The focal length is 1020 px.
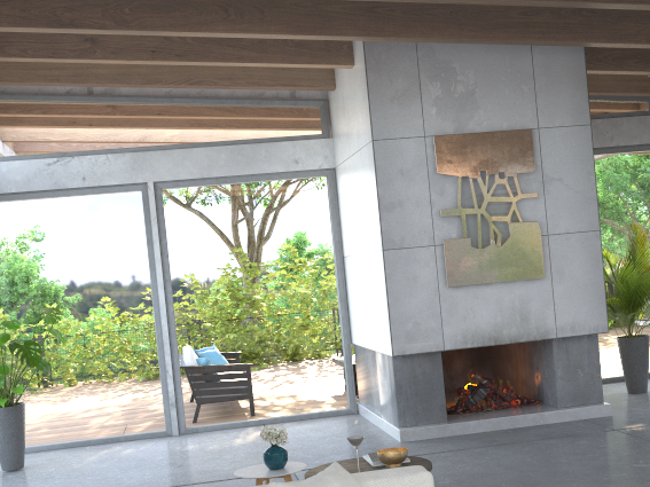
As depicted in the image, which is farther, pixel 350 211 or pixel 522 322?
pixel 350 211

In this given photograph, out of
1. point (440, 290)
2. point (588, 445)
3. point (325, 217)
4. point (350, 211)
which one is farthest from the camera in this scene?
point (325, 217)

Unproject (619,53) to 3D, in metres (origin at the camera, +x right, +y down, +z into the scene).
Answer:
(2.85, -1.84, 9.86)

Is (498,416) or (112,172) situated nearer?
(498,416)

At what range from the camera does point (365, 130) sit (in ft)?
30.4

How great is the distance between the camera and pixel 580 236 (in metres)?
9.23

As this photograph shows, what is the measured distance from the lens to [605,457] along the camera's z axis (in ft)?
24.3

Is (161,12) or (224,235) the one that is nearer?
(161,12)

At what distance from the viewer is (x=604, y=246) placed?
1153 cm

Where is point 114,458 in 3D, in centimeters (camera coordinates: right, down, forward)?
(-199, 204, 956)

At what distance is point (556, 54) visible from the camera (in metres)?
9.27

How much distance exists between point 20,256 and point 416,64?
4.57 metres

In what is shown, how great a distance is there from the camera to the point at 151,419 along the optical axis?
10717 mm

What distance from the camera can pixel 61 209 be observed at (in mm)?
10682

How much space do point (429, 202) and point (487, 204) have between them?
53 centimetres

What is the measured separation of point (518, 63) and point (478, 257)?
1788 millimetres

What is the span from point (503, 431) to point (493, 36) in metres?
3.43

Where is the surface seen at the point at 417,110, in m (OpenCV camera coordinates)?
(0.82, -1.17, 9.06)

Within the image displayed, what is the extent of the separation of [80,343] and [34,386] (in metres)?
0.64

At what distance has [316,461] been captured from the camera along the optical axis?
27.6ft

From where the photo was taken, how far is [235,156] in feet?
35.8

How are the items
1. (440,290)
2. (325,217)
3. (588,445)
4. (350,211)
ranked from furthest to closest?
(325,217) → (350,211) → (440,290) → (588,445)

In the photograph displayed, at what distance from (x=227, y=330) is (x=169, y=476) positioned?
105 inches
